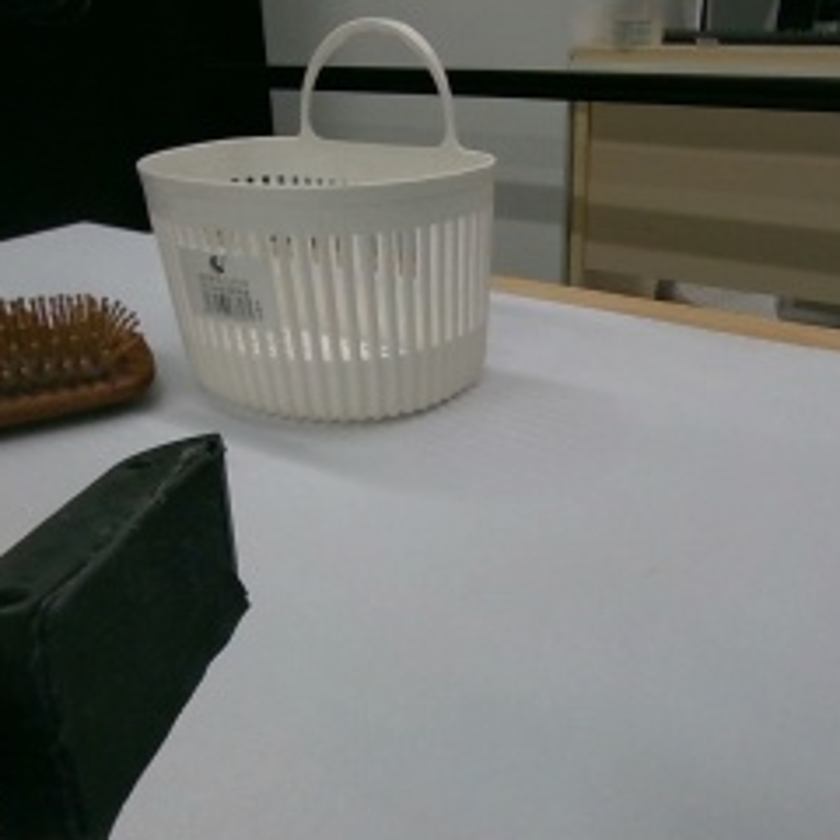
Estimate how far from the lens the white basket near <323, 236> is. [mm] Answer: ~285mm
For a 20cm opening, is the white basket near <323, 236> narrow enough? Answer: yes
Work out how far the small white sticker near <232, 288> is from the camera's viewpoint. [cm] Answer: ~30.1cm
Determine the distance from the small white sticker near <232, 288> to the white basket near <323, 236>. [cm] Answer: ~4.6cm
